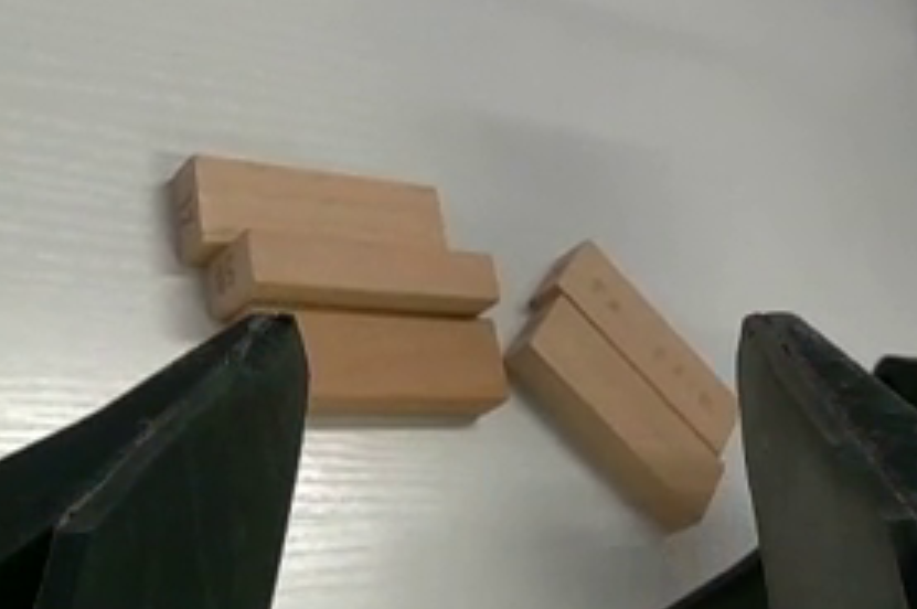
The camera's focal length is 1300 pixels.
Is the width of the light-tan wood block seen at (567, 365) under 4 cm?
yes

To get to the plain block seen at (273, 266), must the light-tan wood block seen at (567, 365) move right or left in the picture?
left

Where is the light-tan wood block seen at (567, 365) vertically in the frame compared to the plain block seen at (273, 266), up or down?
down

